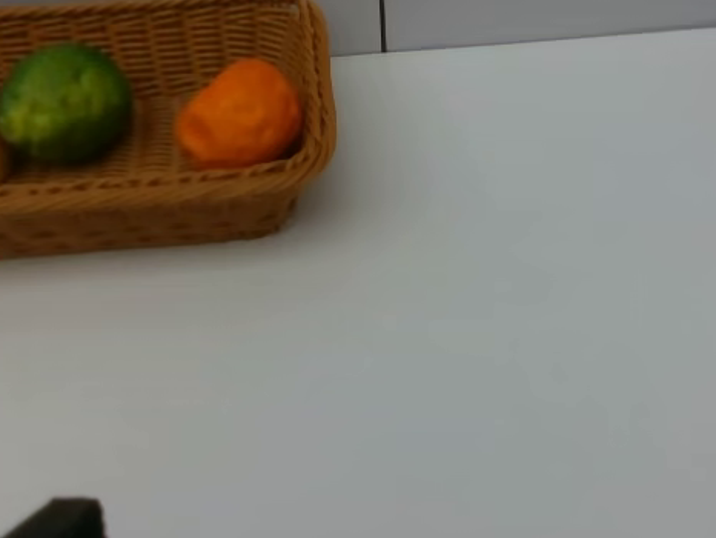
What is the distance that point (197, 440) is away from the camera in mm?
458

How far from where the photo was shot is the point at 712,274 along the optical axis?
1.709ft

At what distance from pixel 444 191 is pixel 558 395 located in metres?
0.173

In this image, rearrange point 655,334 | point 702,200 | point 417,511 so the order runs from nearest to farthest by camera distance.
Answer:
point 417,511 → point 655,334 → point 702,200

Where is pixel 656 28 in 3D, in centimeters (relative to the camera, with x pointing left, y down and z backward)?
(-22.8, -18.3, -71.0)

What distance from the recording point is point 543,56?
0.695m

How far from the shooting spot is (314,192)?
1.945 ft

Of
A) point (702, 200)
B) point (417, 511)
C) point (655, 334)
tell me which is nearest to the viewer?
point (417, 511)

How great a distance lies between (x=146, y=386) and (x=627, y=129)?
35.8cm

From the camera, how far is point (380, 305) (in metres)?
0.518

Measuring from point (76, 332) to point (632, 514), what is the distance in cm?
30.6

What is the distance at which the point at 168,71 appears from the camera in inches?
25.47

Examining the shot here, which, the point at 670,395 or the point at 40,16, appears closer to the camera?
the point at 670,395

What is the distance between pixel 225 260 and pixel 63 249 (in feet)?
0.308

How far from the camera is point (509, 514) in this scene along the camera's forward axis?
0.418 m

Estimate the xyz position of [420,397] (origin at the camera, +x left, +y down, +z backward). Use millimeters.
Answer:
(-32, 66, -469)

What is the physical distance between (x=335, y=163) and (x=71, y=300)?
7.45 inches

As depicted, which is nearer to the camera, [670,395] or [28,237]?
[670,395]

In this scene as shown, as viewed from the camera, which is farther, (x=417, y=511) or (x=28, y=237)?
(x=28, y=237)

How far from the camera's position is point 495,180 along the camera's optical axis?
0.592 metres

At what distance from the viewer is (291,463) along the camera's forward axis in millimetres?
445

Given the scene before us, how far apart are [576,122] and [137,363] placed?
33.5cm

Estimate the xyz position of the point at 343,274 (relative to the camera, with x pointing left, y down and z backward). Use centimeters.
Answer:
(0.8, 0.3, -53.7)
